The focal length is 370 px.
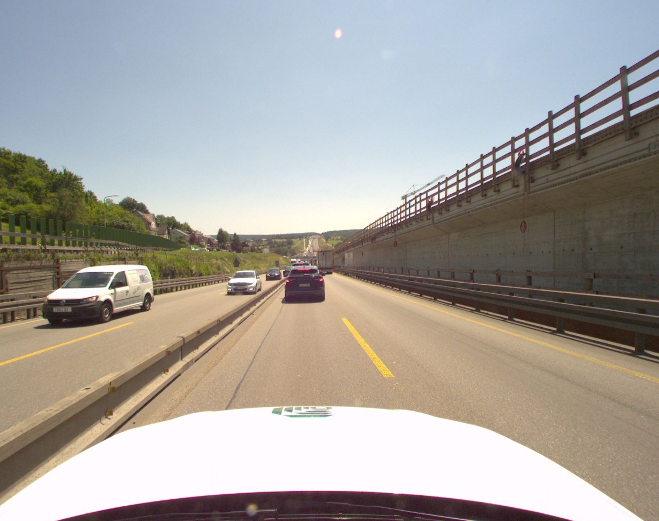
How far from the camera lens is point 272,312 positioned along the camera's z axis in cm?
1258

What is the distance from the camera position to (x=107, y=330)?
30.7 feet

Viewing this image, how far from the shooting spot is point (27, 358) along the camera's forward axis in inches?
245

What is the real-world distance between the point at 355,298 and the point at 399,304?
368cm

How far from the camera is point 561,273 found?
11665 millimetres

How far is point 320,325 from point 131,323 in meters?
5.73

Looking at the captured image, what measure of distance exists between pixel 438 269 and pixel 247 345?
17.0 meters

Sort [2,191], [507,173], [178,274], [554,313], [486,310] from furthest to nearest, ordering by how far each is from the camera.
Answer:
[2,191] → [178,274] → [507,173] → [486,310] → [554,313]

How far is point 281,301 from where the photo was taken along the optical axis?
55.0 ft

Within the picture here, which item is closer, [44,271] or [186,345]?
[186,345]

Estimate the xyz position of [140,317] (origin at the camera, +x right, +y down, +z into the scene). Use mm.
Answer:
(-6373, 1897, 11849)

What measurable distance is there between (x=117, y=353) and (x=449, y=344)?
629cm

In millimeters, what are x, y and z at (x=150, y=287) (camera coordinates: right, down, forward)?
(-7248, 1073, 14248)

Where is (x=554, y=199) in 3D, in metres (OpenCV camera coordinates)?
(7.56, -2.06, 13.44)

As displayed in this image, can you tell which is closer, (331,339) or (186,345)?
(186,345)

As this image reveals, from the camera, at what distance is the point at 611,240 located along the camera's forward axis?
11.8 m

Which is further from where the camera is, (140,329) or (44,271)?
(44,271)

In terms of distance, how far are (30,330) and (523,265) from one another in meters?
17.7

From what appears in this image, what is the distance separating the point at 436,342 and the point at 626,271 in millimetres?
7524

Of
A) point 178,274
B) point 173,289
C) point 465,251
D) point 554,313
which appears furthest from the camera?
point 178,274

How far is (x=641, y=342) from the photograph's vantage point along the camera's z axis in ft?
25.5

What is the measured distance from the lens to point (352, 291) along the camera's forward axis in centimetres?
2189

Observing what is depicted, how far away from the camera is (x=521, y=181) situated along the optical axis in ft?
47.5
